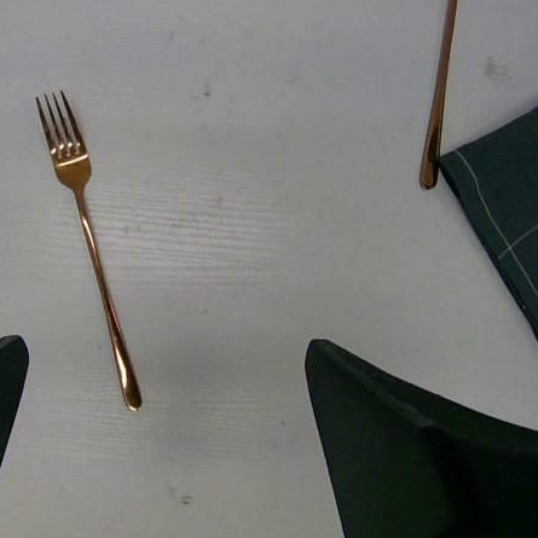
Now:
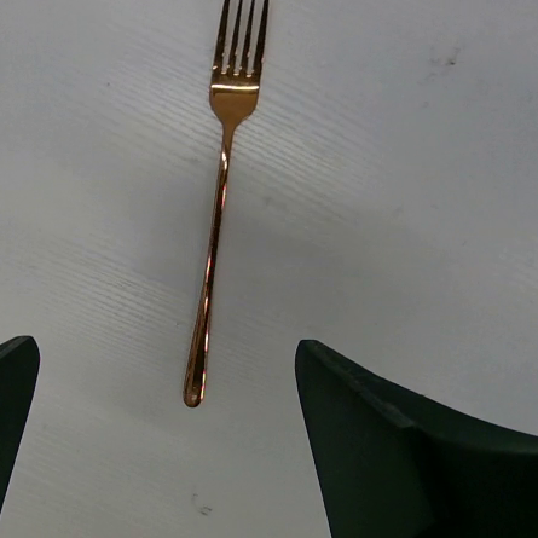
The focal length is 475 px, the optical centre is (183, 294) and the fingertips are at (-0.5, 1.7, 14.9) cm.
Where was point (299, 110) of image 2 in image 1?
[121, 161]
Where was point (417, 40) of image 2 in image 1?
[178, 89]
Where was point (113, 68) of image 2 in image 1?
out of view
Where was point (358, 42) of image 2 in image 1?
[140, 104]
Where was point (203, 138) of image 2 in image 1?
[64, 205]
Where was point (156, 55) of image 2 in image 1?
[10, 162]
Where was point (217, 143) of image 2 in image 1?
[75, 205]
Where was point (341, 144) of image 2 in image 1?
[159, 172]
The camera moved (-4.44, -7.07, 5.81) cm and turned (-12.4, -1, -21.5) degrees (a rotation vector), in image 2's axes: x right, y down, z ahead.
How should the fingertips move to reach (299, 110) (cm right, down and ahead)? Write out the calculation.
Same point in image 1: (121, 161)
Lens distortion: small
Without the rotation = (121, 161) rotated by (12.4, 1, 21.5) degrees = (202, 30)
Parallax in x = 202 − 299 = -97 px
Pixels from centre = 202 − 183 = 19 px
Depth = (focal length × move right − pixels from centre × move ahead) ÷ parallax = (475 × (-4.44) − 19 × 5.81) ÷ (-97) = (-2109 − 110.39) ÷ (-97) = -2219.39 ÷ (-97) = 22.9 cm
Right of the camera = (x − centre x) × depth ÷ focal length = (299 − 183) × 22.9 ÷ 475 = 5.6 cm
Down from the camera = (y − centre y) × depth ÷ focal length = (110 − 294) × 22.9 ÷ 475 = -8.9 cm
Offset = (right, down, depth) − fingertips = (5.6, -8.9, 22.9) − (-0.5, 1.7, 14.9) = (6.1, -10.6, 8.0) cm
Between the fingers? no
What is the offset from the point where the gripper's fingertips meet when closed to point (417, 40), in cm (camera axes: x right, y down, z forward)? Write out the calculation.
Same point in image 1: (178, 89)
Lens distortion: small
Without the rotation = (178, 89) rotated by (12.4, 1, 21.5) degrees = (292, -29)
Parallax in x = 292 − 417 = -125 px
Pixels from centre = 292 − 183 = 109 px
Depth = (focal length × move right − pixels from centre × move ahead) ÷ parallax = (475 × (-4.44) − 109 × 5.81) ÷ (-125) = (-2109 − 633.29) ÷ (-125) = -2742.29 ÷ (-125) = 21.9 cm
Right of the camera ≈ 11.0 cm
Down from the camera ≈ -11.9 cm
Offset = (right, down, depth) − fingertips = (11.0, -11.9, 21.9) − (-0.5, 1.7, 14.9) = (11.5, -13.6, 7.0) cm
Between the fingers? no
